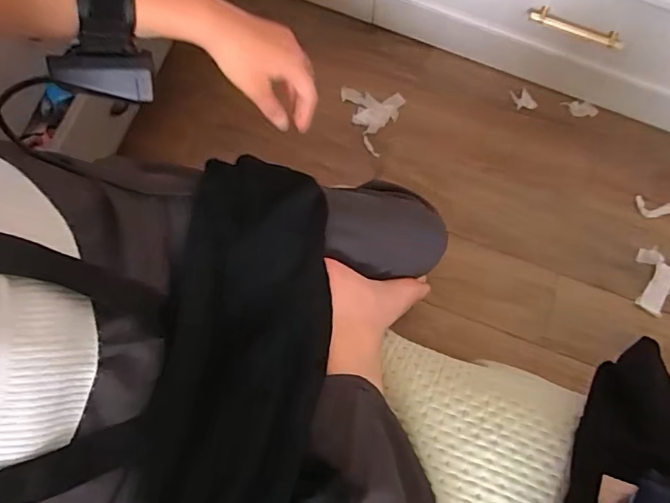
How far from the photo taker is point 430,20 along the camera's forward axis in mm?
1015

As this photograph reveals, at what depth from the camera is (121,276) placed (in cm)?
38.1

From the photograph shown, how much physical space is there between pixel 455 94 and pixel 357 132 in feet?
0.761

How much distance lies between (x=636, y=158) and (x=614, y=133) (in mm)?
70

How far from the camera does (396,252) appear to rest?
0.541 metres

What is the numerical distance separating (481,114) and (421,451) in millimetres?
800

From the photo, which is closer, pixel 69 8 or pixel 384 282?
pixel 69 8

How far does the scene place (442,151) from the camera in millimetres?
1033

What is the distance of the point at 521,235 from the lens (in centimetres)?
99.9

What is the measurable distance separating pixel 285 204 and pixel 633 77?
82.8 centimetres

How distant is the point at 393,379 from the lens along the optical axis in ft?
1.604

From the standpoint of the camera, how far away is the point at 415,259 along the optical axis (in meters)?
0.558

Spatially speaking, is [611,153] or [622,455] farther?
[611,153]

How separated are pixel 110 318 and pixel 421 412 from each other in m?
0.286

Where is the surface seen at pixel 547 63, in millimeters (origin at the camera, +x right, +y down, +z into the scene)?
(426, -376, 990)

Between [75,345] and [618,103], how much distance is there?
1076 millimetres

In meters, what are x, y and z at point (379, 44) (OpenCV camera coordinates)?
(0.099, -0.446, 1.086)

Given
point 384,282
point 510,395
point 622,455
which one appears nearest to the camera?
point 622,455

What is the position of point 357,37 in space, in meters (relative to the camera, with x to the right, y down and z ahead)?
(0.049, -0.462, 1.088)

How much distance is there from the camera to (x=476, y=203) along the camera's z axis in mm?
1010

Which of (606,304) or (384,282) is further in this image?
(606,304)

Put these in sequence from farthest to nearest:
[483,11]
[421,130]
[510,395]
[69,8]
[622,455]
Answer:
[421,130], [483,11], [510,395], [622,455], [69,8]

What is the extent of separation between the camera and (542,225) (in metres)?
1.003
